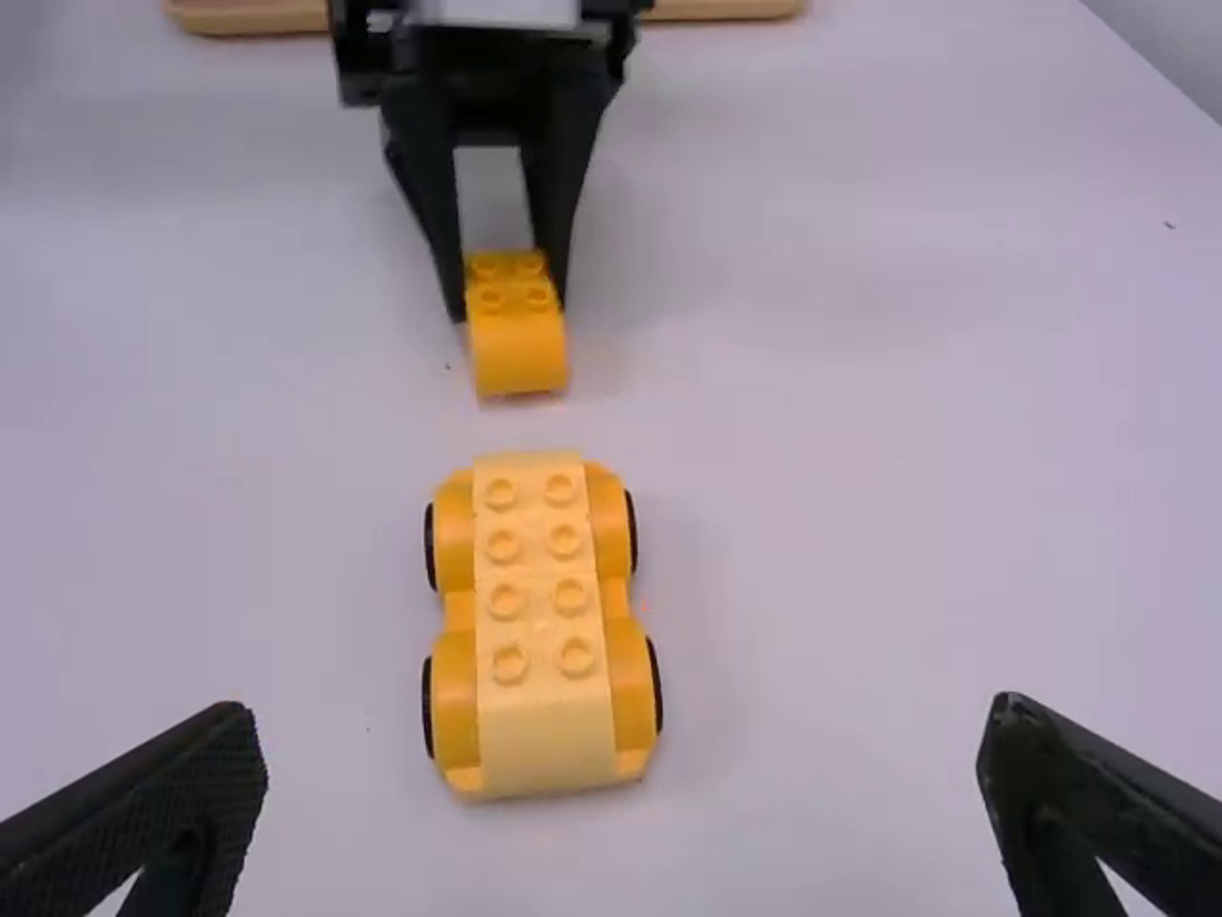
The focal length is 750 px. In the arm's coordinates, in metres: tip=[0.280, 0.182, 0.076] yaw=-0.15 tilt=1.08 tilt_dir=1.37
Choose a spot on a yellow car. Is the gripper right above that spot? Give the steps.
Yellow car: at (541, 692)
Spot straight below the gripper: (582, 875)
Error right in the image ≈ -0.012 m
Error up in the image ≈ 0.034 m
Image right, in the arm's axes = (cos(yaw), sin(yaw)) = (cos(-0.15), sin(-0.15)) = (0.989, -0.149)
Image up, in the arm's axes = (-sin(yaw), cos(yaw)) = (0.149, 0.989)
Move = error right * image right + error up * image up = -0.012 * (0.989, -0.149) + 0.034 * (0.149, 0.989) = (-0.007, 0.035) m
Goal = tip + move = (0.280, 0.182) + (-0.007, 0.035) = (0.273, 0.217) m
Distance to move = sqrt((-0.007)^2 + 0.035^2) = 0.036 m
Lined up (within 0.02 m)? 0.036 >= 0.02, so no
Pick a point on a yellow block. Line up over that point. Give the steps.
Yellow block: at (516, 323)
Spot straight below the gripper: (582, 875)
Error right in the image ≈ -0.028 m
Error up in the image ≈ 0.163 m
Image right, in the arm's axes = (cos(yaw), sin(yaw)) = (cos(-0.15), sin(-0.15)) = (0.989, -0.149)
Image up, in the arm's axes = (-sin(yaw), cos(yaw)) = (0.149, 0.989)
Move = error right * image right + error up * image up = -0.028 * (0.989, -0.149) + 0.163 * (0.149, 0.989) = (-0.003, 0.165) m
Goal = tip + move = (0.280, 0.182) + (-0.003, 0.165) = (0.277, 0.347) m
Distance to move = sqrt((-0.003)^2 + 0.165^2) = 0.165 m
Lined up before moving (within 0.02 m)? 0.165 >= 0.02, so no
